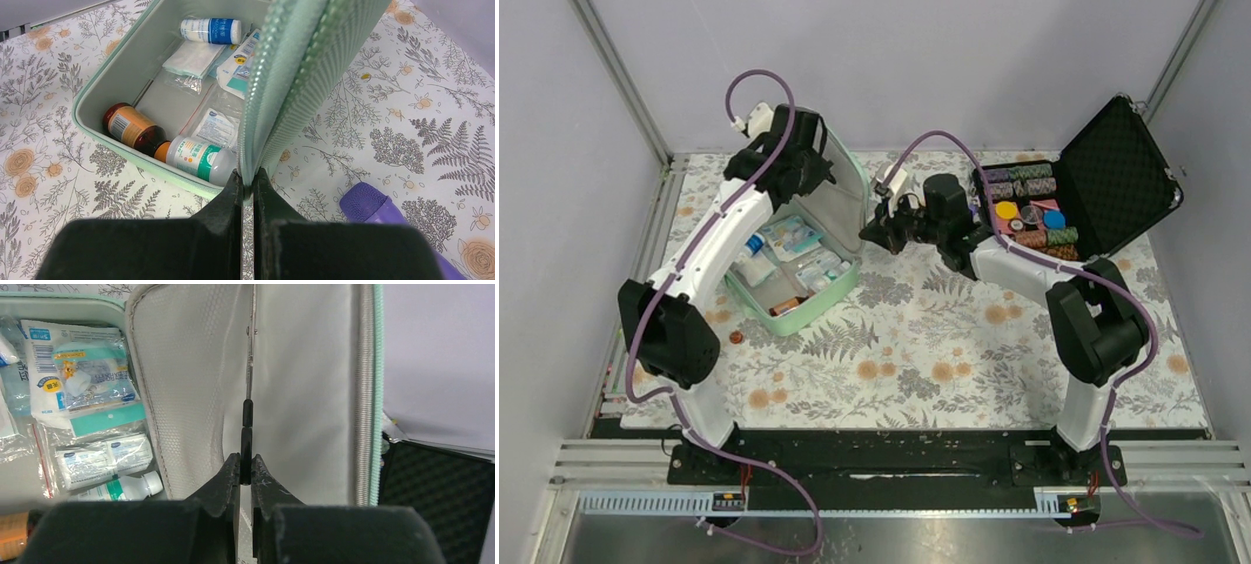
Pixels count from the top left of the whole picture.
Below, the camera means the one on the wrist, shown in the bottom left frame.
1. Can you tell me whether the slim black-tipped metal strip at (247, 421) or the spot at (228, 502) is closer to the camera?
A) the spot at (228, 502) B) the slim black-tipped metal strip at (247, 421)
A
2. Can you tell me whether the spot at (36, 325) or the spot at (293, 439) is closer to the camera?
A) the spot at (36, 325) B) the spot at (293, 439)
B
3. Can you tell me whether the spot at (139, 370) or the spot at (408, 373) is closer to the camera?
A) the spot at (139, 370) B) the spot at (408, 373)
A
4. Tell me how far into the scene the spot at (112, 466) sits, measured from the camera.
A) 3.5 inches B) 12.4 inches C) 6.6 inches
B
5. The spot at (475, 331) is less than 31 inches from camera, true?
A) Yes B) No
A
